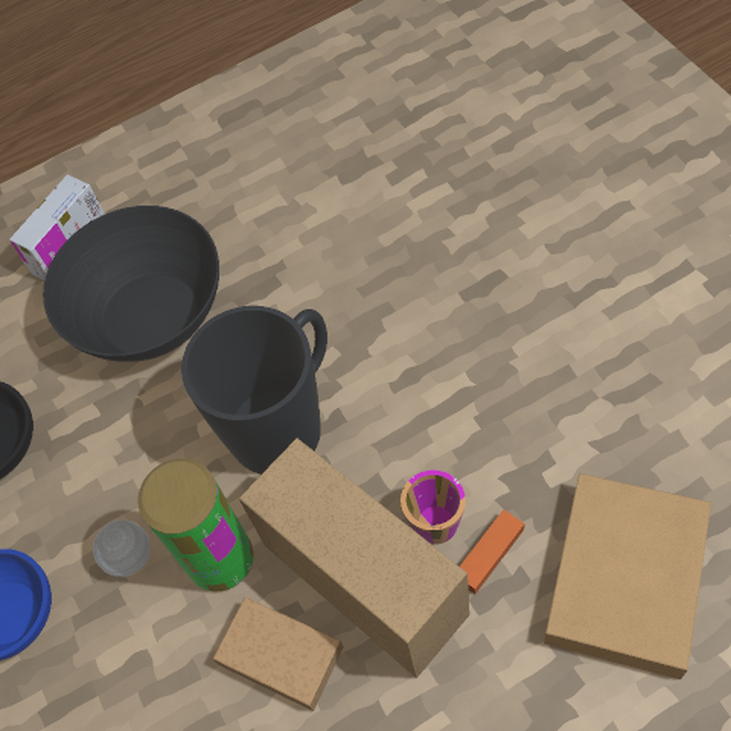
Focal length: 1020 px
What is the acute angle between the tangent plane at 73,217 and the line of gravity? 1 deg.
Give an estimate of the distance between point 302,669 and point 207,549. 0.11 m.
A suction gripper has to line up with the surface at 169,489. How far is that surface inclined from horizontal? 0 deg.
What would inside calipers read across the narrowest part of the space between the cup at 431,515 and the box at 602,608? 0.07 m.
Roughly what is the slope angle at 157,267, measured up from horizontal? 50 deg.
